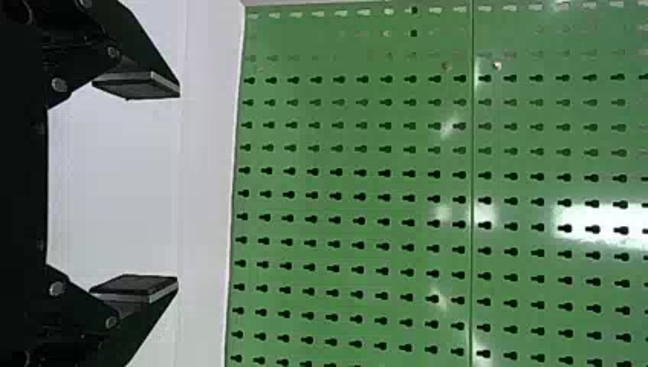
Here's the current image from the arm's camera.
Say the depth of the spot at (315, 113). I need it in inches. Reply in plain English.
Roughly 27.9 in from the viewpoint.

Say the depth of the spot at (619, 237). I need it in inches. Reply in plain English.
Roughly 24.6 in from the viewpoint.

Say the depth of the spot at (447, 115). I need it in inches. Reply in plain English.
Roughly 26.7 in from the viewpoint.

Say the depth of the spot at (312, 294). I need it in inches. Reply in plain English.
Roughly 27.0 in from the viewpoint.

Say the depth of the spot at (393, 253). I need it in inches. Reply in plain English.
Roughly 26.4 in from the viewpoint.

Say the depth of the spot at (167, 58). I need it in inches. Reply in plain English.
Roughly 18.9 in from the viewpoint.

Looking at this photo, what's the depth of the spot at (393, 94) (inches)? Reply in plain English.
I'd say 27.3 in.

I'd like to know the distance between the spot at (315, 113) and the spot at (393, 94). I need it in inches. Reply in plain English.
~6.7 in

